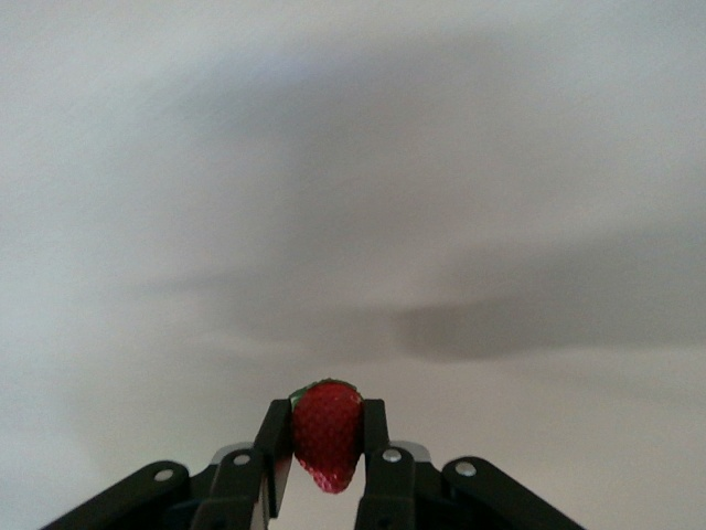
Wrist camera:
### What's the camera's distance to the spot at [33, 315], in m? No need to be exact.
0.27m

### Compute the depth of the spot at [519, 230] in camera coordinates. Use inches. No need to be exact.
7in

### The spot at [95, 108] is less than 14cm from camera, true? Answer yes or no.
no

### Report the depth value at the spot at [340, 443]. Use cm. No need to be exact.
14cm

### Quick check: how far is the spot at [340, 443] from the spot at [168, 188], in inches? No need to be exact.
5in

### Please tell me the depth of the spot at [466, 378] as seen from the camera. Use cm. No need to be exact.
21cm

